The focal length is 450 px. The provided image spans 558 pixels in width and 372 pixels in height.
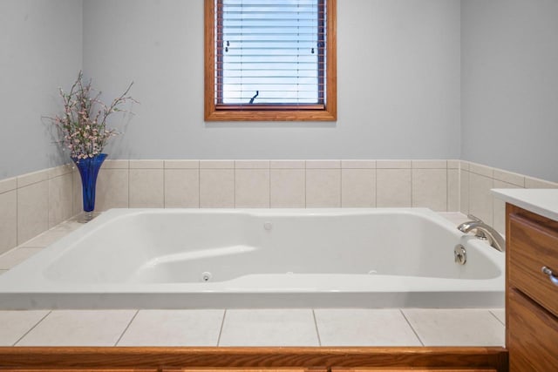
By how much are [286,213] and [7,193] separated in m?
1.39

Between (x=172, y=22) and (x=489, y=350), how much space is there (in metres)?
2.43

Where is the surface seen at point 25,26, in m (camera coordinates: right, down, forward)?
(-1.20, -0.76, 2.14)

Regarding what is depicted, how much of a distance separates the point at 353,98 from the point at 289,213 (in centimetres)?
83

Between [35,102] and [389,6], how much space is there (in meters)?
2.08

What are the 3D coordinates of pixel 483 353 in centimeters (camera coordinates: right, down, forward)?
(54, 44, 119)

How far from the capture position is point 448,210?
9.29 feet

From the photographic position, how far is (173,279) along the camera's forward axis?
2.49m

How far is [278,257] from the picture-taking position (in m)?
2.58

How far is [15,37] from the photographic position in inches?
80.7

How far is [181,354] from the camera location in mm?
1186

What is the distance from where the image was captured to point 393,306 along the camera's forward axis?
142cm

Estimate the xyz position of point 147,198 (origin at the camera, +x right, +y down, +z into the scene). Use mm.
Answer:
(-814, 76, 2793)

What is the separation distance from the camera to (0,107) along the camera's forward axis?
195cm

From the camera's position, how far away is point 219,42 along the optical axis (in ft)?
9.27

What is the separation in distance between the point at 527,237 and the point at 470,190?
1.76m

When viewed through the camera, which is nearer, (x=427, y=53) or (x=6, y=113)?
(x=6, y=113)

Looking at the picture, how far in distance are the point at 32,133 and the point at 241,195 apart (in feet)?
3.88

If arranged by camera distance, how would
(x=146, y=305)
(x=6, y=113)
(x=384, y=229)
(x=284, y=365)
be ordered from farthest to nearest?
(x=384, y=229) > (x=6, y=113) > (x=146, y=305) > (x=284, y=365)

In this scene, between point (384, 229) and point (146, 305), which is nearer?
point (146, 305)

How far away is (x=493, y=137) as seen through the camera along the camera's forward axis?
240 centimetres

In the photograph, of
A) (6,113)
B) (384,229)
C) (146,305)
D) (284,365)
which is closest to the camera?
(284,365)

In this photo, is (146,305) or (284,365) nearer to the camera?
(284,365)
